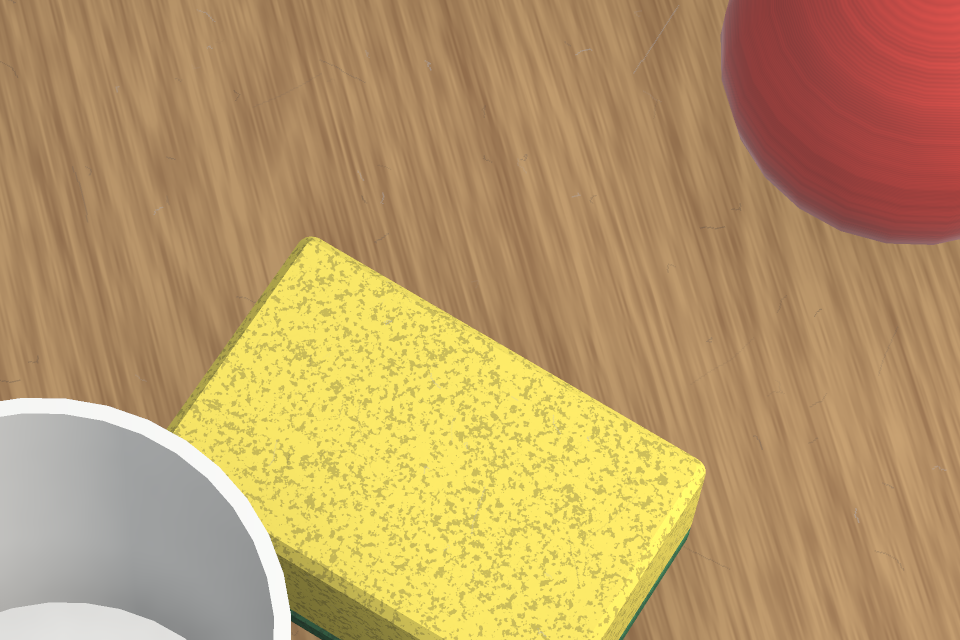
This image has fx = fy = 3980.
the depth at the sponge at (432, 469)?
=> Around 30.9 inches
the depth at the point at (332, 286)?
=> Around 31.5 inches
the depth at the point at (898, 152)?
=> Around 31.3 inches
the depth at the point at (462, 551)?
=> Around 30.6 inches
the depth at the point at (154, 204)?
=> Around 33.3 inches
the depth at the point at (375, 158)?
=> Around 33.5 inches
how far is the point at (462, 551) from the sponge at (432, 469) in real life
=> Around 0.7 inches
